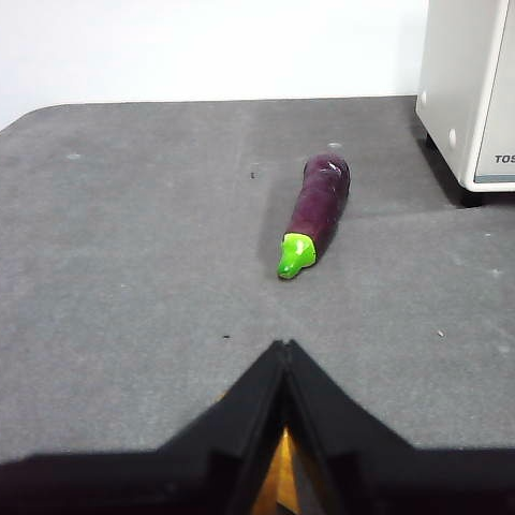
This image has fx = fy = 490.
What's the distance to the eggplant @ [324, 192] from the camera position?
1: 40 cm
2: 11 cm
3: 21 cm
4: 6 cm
1
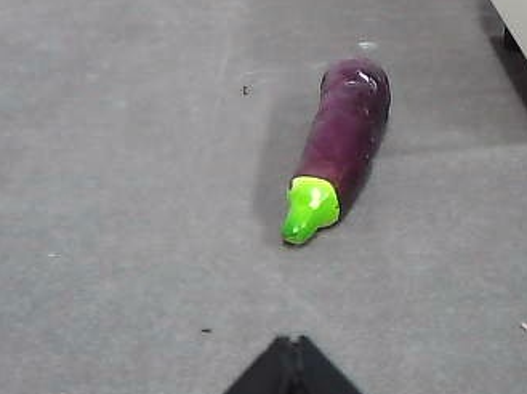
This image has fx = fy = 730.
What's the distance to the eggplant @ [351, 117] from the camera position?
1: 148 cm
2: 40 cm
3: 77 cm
2
